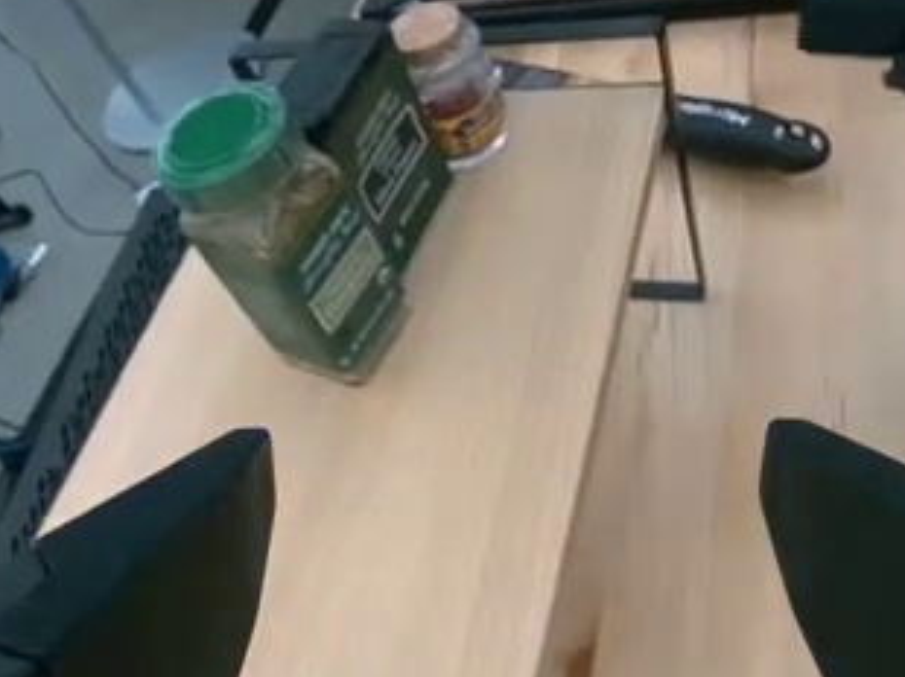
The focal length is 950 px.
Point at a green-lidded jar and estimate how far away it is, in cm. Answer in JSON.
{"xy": [272, 220], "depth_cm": 28.7}
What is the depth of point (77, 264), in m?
1.917
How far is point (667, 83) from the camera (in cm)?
39.0
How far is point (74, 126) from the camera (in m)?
2.221
